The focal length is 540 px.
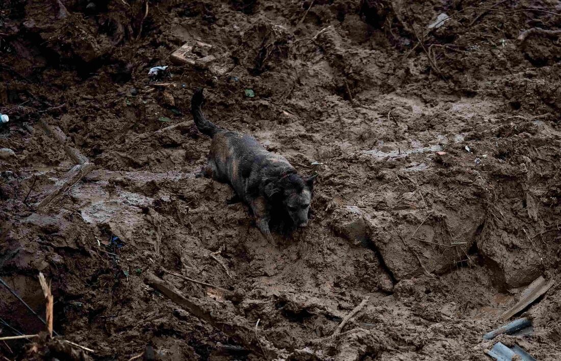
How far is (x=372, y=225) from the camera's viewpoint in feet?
19.6

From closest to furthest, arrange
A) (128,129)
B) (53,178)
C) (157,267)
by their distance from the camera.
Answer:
(157,267) < (53,178) < (128,129)

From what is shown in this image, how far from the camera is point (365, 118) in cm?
797

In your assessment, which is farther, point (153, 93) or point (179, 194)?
point (153, 93)

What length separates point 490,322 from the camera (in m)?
5.30

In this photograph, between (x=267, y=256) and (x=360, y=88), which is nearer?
(x=267, y=256)

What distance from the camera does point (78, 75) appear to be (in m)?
9.24

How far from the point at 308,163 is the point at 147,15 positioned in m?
4.70

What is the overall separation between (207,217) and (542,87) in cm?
504

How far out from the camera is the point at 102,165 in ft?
25.3

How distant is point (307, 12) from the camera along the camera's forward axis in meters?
9.71

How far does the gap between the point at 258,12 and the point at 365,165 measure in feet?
14.8

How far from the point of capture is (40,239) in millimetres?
5355

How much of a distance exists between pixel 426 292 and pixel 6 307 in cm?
411

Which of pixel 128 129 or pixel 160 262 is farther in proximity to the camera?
pixel 128 129

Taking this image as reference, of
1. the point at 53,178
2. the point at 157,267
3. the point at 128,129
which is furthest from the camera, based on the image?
the point at 128,129

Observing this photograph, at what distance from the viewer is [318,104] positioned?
336 inches

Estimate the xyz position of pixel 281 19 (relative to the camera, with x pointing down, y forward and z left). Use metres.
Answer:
(-2.97, 9.84, -0.02)

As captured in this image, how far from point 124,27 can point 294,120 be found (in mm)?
3775

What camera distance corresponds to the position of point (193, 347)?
16.4 feet

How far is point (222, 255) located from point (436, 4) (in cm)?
607

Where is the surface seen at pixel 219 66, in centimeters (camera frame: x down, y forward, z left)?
(-193, 906, 103)

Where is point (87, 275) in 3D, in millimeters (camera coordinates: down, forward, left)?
(950, 5336, 1919)
